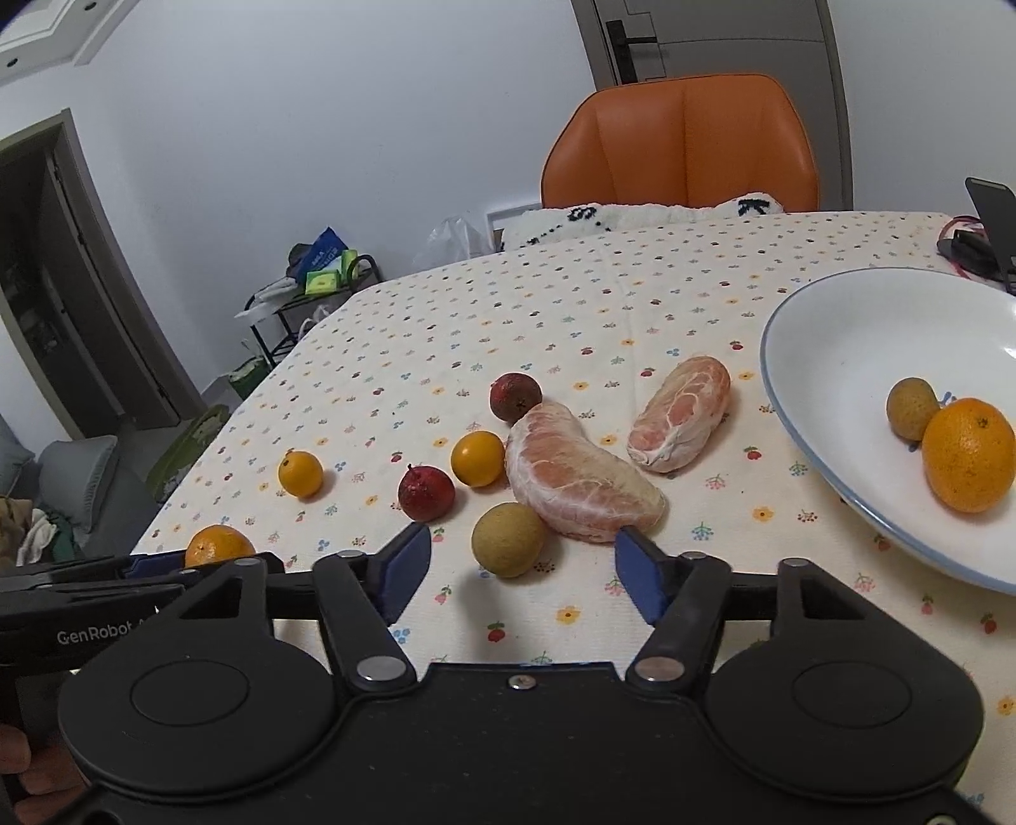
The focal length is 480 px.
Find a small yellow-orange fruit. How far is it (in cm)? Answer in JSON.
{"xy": [477, 457], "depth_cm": 20.8}
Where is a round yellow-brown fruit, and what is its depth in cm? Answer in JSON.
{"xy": [508, 540], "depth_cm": 16.5}
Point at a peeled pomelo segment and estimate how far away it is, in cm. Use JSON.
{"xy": [581, 473], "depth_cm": 18.2}
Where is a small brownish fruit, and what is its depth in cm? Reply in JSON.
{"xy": [912, 408], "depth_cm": 14.4}
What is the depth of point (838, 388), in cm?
18.7
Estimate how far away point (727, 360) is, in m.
0.240
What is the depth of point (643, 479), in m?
0.187
